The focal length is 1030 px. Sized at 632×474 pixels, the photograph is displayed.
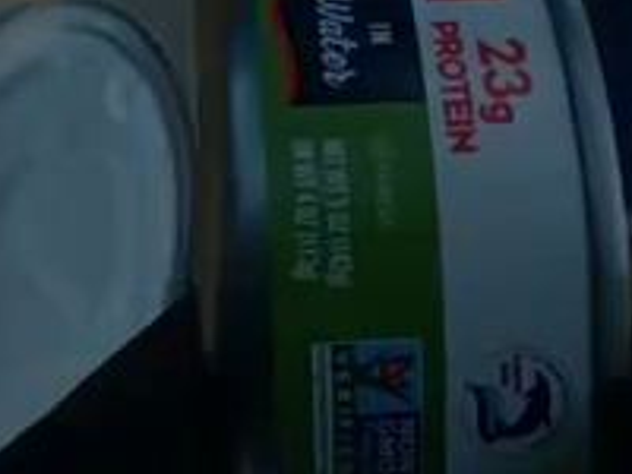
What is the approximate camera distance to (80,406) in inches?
2.94

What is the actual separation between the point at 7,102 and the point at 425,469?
9.3cm

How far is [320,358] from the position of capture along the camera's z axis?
0.083 metres

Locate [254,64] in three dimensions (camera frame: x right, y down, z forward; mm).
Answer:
(-5, -15, 86)

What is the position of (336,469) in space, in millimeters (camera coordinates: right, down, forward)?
(2, 19, 85)

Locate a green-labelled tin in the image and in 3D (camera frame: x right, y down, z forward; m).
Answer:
(421, 263), at (0.008, 0.002, 0.083)

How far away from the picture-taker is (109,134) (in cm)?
17.5

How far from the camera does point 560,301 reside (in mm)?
84

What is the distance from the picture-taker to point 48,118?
15.9cm

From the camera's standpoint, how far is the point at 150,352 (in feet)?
0.278

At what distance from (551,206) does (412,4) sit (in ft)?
0.070

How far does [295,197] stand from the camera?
0.083 m

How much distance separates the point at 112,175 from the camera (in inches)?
6.99
